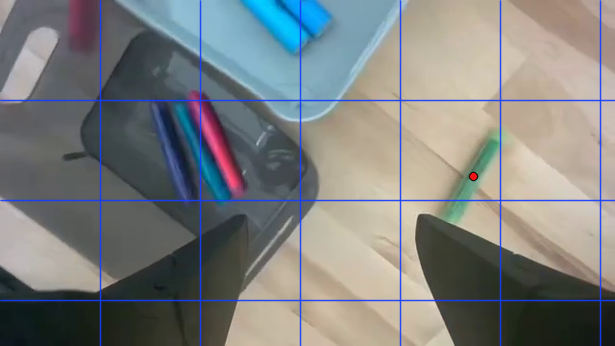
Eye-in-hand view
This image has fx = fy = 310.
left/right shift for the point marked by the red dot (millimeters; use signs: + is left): -119
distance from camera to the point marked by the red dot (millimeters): 240
